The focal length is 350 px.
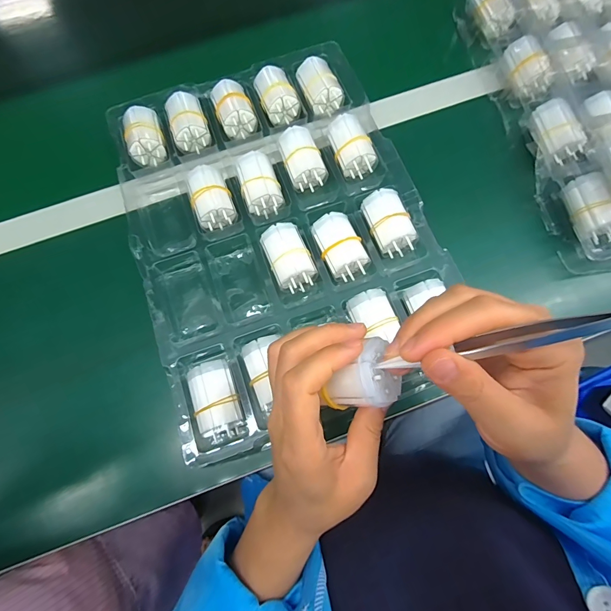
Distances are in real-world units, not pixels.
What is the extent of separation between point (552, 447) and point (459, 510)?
9.7cm

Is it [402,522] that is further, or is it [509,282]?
[509,282]

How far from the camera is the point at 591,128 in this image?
1.182 ft

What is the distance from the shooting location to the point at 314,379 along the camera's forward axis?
0.176m

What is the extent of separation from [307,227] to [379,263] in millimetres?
78

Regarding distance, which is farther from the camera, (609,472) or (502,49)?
(502,49)

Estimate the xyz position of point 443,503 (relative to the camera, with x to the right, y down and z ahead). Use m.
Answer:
(0.098, 0.141, 0.250)

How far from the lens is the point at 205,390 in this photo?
288 mm

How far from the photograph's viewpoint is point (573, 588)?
18.0 cm

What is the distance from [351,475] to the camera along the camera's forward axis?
0.665 feet

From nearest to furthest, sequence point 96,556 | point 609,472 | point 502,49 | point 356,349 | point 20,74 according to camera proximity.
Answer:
point 356,349, point 609,472, point 96,556, point 502,49, point 20,74

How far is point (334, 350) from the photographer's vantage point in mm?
183

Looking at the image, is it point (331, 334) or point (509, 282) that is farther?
point (509, 282)

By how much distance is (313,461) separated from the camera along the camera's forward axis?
7.14 inches

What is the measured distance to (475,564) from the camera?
0.198 m

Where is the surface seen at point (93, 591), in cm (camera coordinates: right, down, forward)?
(-17.2, 23.1, 28.3)

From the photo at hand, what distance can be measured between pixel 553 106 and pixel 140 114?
0.431 metres

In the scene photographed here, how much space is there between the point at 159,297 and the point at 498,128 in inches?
16.24

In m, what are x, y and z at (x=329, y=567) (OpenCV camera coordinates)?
(0.015, 0.169, 0.226)

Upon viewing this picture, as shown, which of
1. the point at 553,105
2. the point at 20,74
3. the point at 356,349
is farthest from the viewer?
the point at 20,74

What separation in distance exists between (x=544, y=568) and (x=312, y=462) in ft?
0.455

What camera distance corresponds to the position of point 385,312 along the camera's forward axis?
1.010 feet

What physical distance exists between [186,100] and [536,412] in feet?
1.403
